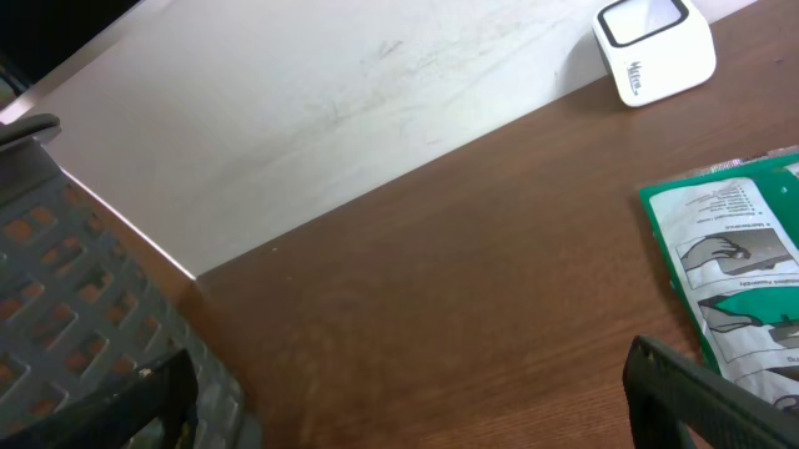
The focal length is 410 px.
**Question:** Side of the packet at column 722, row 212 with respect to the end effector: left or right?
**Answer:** right

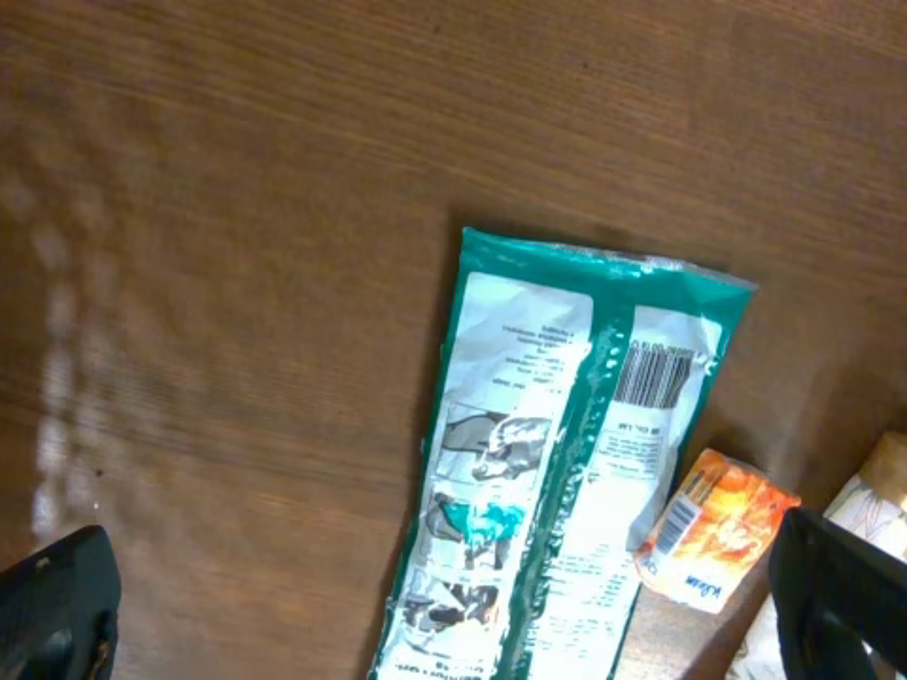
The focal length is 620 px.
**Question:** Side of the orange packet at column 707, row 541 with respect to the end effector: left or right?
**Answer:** right

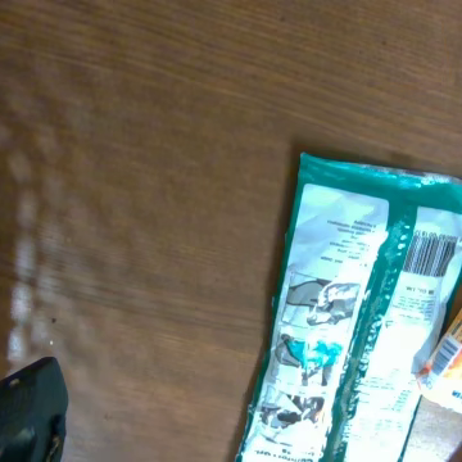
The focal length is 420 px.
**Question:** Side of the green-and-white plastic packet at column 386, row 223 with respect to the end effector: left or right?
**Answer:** right

